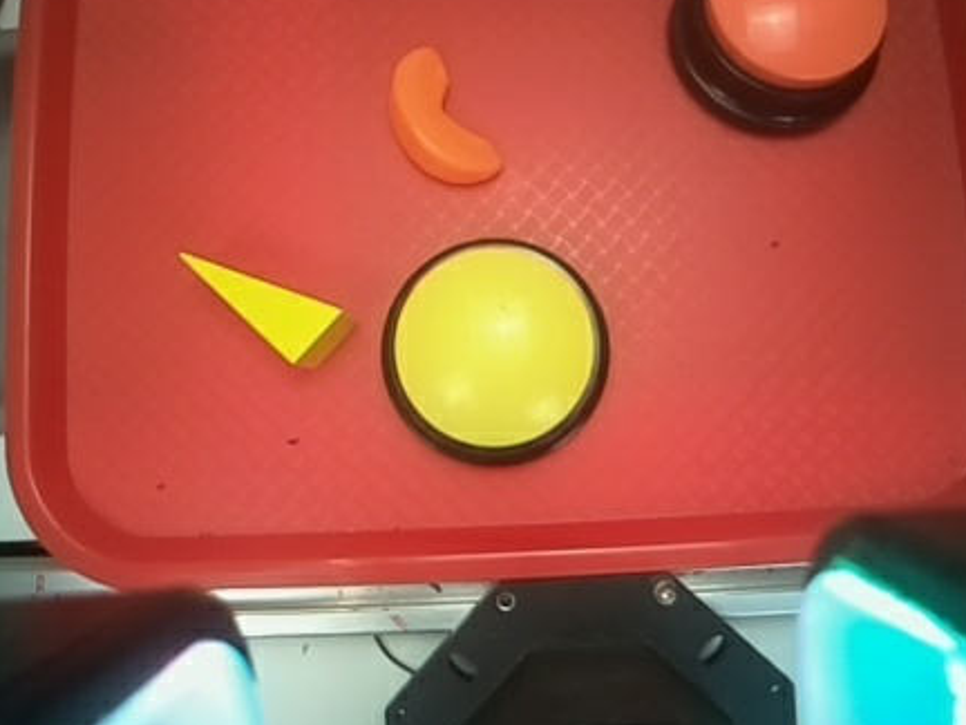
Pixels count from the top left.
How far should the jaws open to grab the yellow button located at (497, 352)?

0.080 m

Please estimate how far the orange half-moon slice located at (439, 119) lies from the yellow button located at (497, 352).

0.097 m

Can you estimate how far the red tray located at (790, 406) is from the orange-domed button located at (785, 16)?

0.147 m

